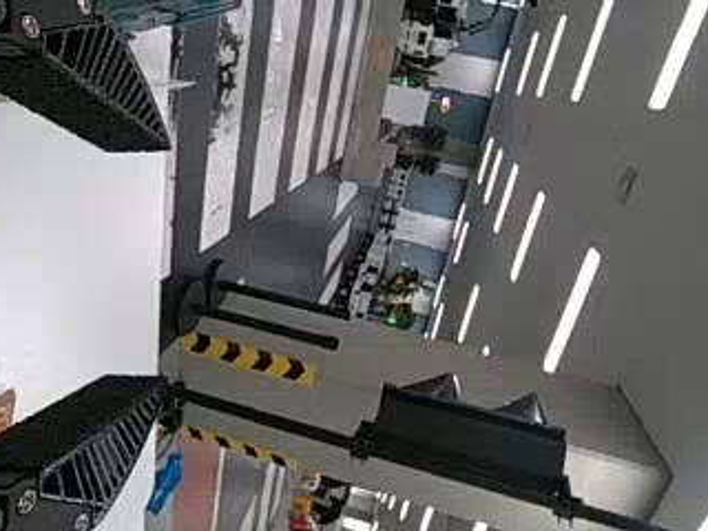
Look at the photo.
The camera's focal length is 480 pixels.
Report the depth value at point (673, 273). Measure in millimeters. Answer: around 2925 mm
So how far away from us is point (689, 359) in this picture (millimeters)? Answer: around 2590 mm
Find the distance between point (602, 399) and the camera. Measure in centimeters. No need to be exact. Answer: around 303 cm
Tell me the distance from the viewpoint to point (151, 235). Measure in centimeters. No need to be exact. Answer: around 70 cm
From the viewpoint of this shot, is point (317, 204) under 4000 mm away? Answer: no
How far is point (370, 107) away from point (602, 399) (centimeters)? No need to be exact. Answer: around 523 cm
